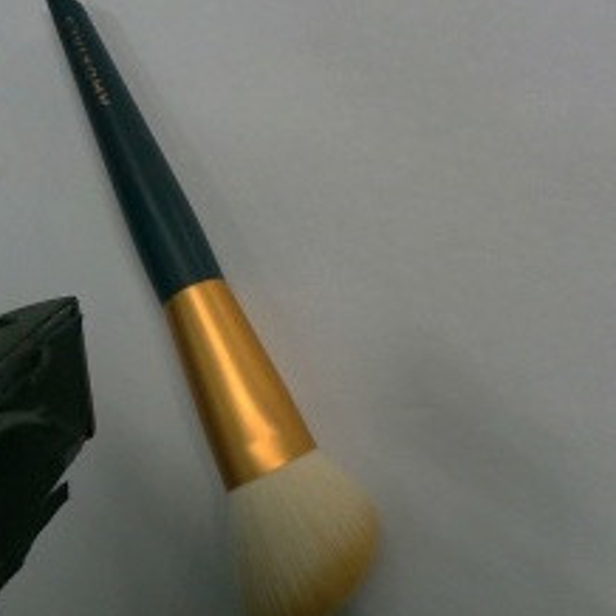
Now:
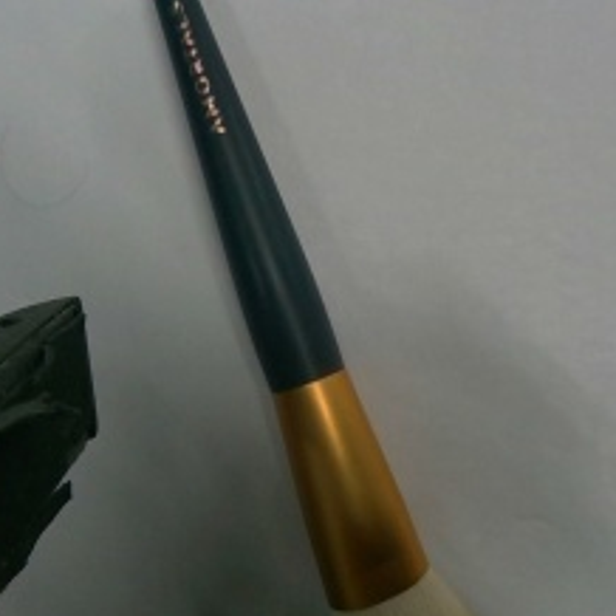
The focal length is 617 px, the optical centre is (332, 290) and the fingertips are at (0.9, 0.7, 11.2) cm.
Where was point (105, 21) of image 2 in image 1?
[18, 48]
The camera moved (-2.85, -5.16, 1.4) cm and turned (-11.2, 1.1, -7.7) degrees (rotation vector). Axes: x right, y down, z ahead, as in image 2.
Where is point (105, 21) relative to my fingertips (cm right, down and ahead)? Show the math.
Match in image 1: (18, 48)
Lens distortion: small
Without the rotation = (18, 48) rotated by (11.2, -1.1, 7.7) degrees = (15, -156)
Parallax in y = -156 - 21 = -177 px
Pixels from centre = -156 - 290 = -446 px
Depth = (focal length * move down - pixels from centre * move ahead) / parallax = (617 * (-5.16) - (-446) * 1.4) / (-177) = (-3183.72 - (-624.4)) / (-177) = -2559.32 / (-177) = 14.5 cm
Right of the camera = (x - centre x) * depth / focal length = (105 - 332) * 14.5 / 617 = -5.3 cm
Down from the camera = (y - centre y) * depth / focal length = (21 - 290) * 14.5 / 617 = -6.3 cm
Offset = (right, down, depth) - fingertips = (-5.3, -6.3, 14.5) - (0.9, 0.7, 11.2) = (-6.2, -7.0, 3.3) cm
Would the fingertips close on that exact spot? no
